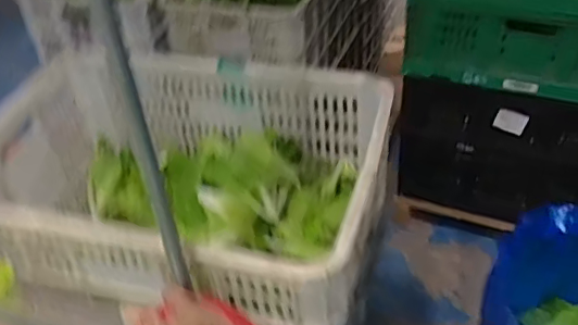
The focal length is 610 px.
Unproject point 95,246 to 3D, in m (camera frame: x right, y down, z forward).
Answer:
(-0.254, 0.109, 0.791)

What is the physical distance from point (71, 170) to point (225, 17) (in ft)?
2.33

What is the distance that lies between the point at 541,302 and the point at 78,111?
898 mm

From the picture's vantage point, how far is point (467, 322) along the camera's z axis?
1726 mm

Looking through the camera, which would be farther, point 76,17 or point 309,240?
point 76,17

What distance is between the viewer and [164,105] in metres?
1.14

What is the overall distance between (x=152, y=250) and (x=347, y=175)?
46.6 cm

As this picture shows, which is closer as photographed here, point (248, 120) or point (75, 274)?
point (75, 274)

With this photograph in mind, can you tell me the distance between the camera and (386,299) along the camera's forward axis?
167.9cm

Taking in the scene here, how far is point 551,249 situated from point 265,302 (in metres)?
0.47

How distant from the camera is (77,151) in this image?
3.841 ft

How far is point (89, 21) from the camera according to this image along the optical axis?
1.77m

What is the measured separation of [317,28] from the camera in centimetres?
180.9

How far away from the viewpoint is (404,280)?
5.715ft

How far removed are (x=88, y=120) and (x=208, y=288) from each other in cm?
53.1

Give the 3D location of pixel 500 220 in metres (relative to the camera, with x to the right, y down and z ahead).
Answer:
(0.677, 0.185, 1.970)

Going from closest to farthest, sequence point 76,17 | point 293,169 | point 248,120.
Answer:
point 293,169 < point 248,120 < point 76,17

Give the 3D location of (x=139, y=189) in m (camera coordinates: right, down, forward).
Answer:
(-0.305, 0.055, 1.239)

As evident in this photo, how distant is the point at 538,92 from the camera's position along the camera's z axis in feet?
5.29

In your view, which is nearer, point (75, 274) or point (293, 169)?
point (75, 274)

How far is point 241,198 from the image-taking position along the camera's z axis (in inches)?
39.31

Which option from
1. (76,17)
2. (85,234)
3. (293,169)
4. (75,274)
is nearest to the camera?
(85,234)

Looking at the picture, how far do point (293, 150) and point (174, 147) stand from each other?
0.24 m
